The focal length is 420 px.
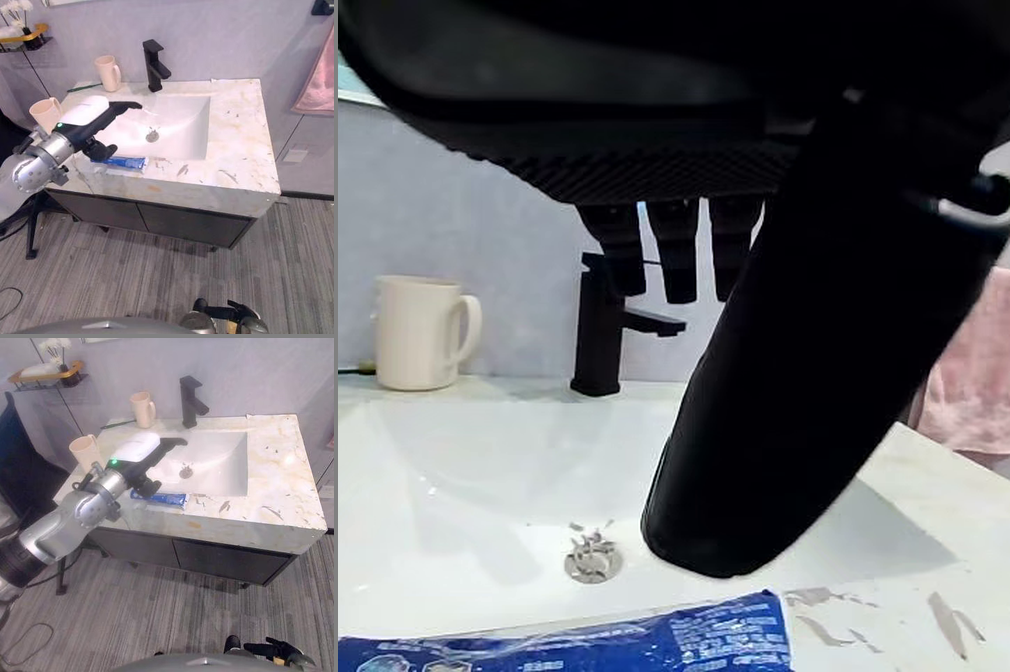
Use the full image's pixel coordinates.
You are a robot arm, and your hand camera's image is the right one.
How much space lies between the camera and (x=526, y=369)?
58.3 cm

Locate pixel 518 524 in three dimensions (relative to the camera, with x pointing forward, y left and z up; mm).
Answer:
(460, 159, -197)

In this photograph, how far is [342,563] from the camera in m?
0.32

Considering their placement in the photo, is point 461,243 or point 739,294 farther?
point 461,243

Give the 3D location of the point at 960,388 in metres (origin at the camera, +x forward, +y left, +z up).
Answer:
(0.668, -0.495, -0.091)

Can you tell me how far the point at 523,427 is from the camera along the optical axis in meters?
0.49

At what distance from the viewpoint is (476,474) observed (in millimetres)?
469

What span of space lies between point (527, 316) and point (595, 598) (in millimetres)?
341

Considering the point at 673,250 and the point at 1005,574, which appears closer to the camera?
the point at 673,250

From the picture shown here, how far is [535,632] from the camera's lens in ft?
0.55

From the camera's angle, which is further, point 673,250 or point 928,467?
point 928,467

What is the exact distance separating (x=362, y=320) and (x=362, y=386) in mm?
88

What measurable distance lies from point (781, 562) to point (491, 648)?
0.30 meters

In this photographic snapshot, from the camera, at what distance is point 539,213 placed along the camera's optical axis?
1.842 feet

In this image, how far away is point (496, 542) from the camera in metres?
0.43

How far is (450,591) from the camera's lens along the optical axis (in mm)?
369

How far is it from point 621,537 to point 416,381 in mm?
273

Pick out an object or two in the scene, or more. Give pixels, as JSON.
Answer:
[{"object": "tube", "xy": [565, 649]}]
